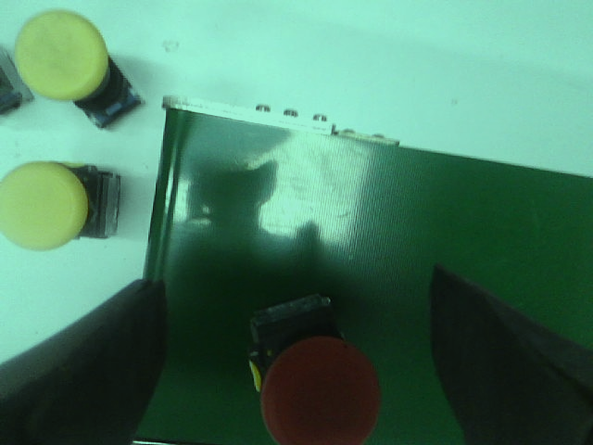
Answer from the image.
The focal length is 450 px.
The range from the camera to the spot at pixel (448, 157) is 0.222 meters.
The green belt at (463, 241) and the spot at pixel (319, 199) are 0.075 meters apart.
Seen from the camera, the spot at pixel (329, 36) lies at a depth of 0.284 meters.
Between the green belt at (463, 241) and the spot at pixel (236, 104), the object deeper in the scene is the spot at pixel (236, 104).
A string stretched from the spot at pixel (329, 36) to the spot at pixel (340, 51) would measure 0.011 meters.
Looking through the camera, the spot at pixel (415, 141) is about 0.291 meters away.
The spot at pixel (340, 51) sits 0.285 meters from the camera.
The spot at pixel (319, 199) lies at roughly 0.216 meters from the camera.
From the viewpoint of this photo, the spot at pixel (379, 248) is 0.221 meters away.
